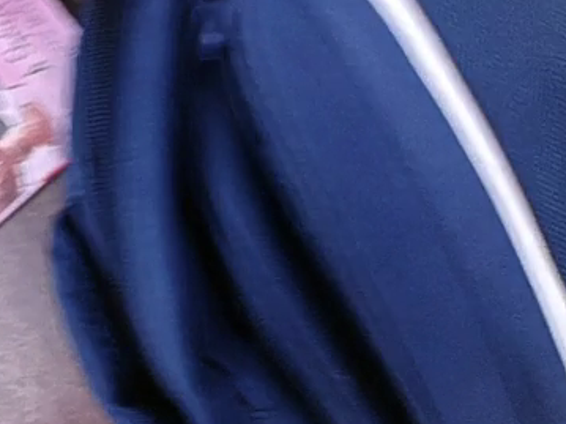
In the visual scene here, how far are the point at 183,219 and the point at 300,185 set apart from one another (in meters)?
0.034

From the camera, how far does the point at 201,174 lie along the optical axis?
14.7 centimetres

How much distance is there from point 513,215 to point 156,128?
10.9 centimetres

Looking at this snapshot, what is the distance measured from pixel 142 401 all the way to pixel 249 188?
69mm

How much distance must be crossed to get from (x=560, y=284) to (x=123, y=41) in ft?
0.511

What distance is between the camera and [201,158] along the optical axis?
0.485 feet

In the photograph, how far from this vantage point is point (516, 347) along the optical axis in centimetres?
15.8

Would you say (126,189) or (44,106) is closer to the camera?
(126,189)

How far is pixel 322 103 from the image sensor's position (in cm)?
14.7

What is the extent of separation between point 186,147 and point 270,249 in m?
0.037

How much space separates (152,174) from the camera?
0.135 m

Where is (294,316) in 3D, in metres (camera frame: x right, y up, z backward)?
(0.003, -0.029, -0.149)

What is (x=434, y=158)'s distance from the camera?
5.95 inches

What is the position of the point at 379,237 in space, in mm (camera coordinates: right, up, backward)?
(27, -7, -151)

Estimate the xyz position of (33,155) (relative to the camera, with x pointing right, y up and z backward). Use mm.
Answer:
(-93, 21, -185)

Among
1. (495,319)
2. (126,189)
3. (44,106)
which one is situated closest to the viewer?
(126,189)

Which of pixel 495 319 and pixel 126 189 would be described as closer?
pixel 126 189

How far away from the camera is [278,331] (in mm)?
149

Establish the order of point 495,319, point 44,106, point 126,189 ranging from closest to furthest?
1. point 126,189
2. point 495,319
3. point 44,106

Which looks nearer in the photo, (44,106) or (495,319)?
(495,319)

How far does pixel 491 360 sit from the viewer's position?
15.7 centimetres

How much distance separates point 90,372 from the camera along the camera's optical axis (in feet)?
0.470

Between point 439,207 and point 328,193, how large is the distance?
0.033 m
